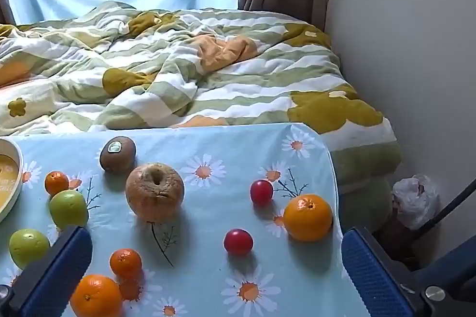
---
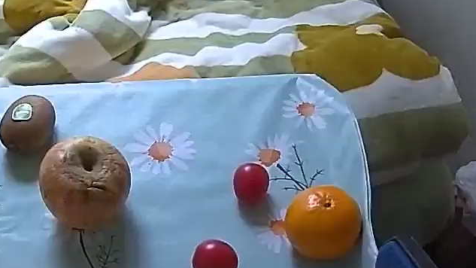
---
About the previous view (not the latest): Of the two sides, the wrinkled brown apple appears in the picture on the left.
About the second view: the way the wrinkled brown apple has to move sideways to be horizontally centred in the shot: right.
